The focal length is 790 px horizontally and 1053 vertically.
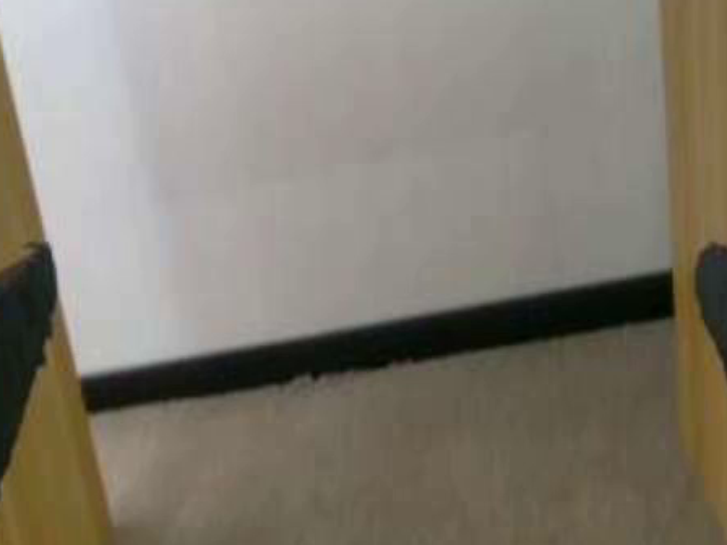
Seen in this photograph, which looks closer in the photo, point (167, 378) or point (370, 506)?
point (370, 506)

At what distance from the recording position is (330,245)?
1056 mm

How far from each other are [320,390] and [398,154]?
260mm

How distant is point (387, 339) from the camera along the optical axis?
107.4 cm

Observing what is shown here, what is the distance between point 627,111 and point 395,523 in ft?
1.54

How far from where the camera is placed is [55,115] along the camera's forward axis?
41.13 inches

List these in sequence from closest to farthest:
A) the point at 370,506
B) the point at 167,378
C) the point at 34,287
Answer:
the point at 34,287
the point at 370,506
the point at 167,378

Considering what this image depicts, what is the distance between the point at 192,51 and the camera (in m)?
1.01

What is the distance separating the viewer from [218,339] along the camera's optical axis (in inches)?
43.84

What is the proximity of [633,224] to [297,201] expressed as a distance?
42.4 centimetres

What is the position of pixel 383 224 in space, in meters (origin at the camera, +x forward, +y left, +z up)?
(1.038, -0.025, 0.047)

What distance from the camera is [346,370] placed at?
3.601 feet

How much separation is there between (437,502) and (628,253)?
0.37 metres

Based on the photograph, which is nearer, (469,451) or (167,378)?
(469,451)

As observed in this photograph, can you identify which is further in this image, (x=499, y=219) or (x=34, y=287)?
(x=499, y=219)

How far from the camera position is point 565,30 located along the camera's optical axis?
95.3 cm

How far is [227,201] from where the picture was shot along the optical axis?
3.465 ft

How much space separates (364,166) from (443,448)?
0.30m

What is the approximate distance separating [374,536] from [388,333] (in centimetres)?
31.0

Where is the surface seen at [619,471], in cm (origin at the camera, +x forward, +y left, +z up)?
(79.8, -25.2, -14.8)

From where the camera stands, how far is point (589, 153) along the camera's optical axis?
98.3 centimetres

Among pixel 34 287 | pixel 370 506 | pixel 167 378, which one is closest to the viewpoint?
pixel 34 287

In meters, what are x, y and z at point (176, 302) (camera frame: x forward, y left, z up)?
(1.105, 0.266, -0.032)
